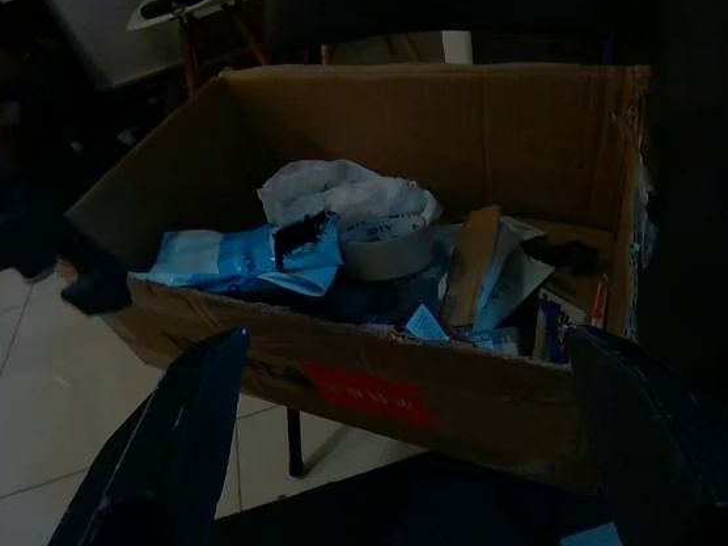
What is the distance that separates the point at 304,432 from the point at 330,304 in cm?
60.6

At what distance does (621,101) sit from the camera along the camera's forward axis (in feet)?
1.55

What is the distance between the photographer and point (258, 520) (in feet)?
2.90

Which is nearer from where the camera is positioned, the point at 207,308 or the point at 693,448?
the point at 693,448

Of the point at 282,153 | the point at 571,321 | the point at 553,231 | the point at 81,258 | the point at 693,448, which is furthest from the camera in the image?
the point at 282,153

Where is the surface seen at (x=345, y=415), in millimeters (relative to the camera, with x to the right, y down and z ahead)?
(-17, 129, 477)

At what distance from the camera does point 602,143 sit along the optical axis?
20.15 inches

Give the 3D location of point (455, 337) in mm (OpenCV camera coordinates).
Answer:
(75, 53, 437)

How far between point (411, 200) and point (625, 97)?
0.21 m

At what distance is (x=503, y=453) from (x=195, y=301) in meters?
0.26

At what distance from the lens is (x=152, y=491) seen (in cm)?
6.7

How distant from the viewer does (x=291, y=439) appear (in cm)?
89.3

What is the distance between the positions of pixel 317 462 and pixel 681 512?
0.92 metres

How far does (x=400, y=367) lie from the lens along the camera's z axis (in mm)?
352

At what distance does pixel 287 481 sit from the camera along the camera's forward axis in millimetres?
919

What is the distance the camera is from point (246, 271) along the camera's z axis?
19.88 inches

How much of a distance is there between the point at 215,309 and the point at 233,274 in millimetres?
114

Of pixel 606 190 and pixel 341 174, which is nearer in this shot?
pixel 606 190

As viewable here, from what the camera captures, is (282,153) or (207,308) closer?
(207,308)

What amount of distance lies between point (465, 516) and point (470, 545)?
1.65 inches

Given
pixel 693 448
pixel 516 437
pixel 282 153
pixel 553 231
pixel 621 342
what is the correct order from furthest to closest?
pixel 282 153, pixel 553 231, pixel 516 437, pixel 621 342, pixel 693 448

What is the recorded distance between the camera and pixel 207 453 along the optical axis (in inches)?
3.32

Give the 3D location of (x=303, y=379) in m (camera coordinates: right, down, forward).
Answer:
(-0.051, 0.089, 0.443)
